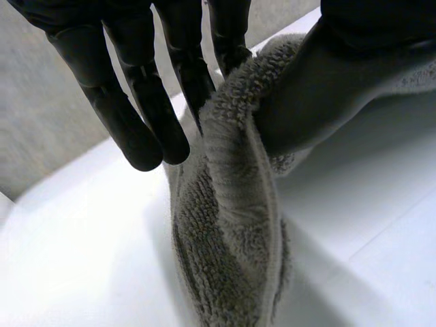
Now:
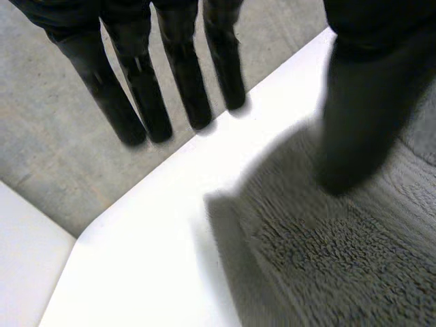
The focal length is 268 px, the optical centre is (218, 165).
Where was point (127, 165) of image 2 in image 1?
[69, 140]
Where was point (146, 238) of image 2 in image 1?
[82, 199]
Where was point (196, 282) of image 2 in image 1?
[115, 223]
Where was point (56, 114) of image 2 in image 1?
[3, 87]
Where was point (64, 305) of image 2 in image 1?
[4, 250]
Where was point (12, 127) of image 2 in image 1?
out of view
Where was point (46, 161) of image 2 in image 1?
out of view
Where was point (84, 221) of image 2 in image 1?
[22, 187]
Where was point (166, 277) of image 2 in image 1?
[95, 223]
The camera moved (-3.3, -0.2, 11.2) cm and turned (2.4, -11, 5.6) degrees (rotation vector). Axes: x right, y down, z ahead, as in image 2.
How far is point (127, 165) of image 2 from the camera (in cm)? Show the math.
Match in image 1: (69, 140)
Lens distortion: small
Corrected for the turn = (69, 140) rotated by (-2.4, 11, -5.6) degrees = (130, 164)
Disparity in x = 130 − 127 = 3 px, too small to triangulate
Estimated depth ≈ 51.0 cm
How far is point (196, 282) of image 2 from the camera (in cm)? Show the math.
Match in image 1: (115, 223)
Lens distortion: small
Corrected for the turn = (115, 223) rotated by (-2.4, 11, -5.6) degrees = (176, 239)
Disparity in y = 239 − 282 = -43 px
Pixels from centre = 239 − 165 = 74 px
Depth = (focal length × move down − pixels from centre × move ahead) ÷ disparity = (268 × (-0.2) − 74 × 11.2) ÷ (-43) = (-53.6 − 828.8) ÷ (-43) = -882.4 ÷ (-43) = 20.5 cm
